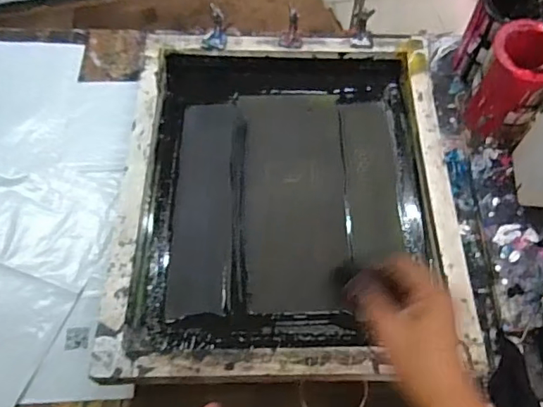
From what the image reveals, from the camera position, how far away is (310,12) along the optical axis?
2225 mm

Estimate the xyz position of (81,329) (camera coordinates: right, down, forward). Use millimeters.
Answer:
(-255, 171, 708)

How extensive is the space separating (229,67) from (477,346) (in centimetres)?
57.5

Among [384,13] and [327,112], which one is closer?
[327,112]

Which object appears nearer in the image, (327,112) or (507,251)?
(507,251)

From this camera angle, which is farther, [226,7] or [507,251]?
[226,7]

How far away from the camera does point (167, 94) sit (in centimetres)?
84.5

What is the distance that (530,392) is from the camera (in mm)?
631

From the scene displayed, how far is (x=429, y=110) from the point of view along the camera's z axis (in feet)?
2.592

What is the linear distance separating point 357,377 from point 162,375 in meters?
0.224

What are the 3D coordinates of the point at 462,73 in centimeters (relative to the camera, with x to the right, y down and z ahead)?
(33.3, -22.6, 88.7)

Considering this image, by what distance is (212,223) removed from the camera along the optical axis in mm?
735

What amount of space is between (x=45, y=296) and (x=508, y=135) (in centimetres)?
73.5

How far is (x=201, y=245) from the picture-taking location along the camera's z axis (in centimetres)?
71.8

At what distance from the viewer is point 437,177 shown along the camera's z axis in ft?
2.368

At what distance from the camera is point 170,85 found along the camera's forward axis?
2.786ft

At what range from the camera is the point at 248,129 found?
0.832 meters

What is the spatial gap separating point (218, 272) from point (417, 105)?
398 mm

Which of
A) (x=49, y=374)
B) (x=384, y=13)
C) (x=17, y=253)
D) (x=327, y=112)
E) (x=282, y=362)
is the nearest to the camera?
(x=282, y=362)

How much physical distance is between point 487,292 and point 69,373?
1.906 ft

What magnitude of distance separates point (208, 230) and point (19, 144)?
0.360 m

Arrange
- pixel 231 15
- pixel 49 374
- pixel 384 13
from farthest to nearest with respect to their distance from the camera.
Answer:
pixel 384 13 > pixel 231 15 > pixel 49 374

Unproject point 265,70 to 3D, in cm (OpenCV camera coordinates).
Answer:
(-0.9, -21.8, 86.8)
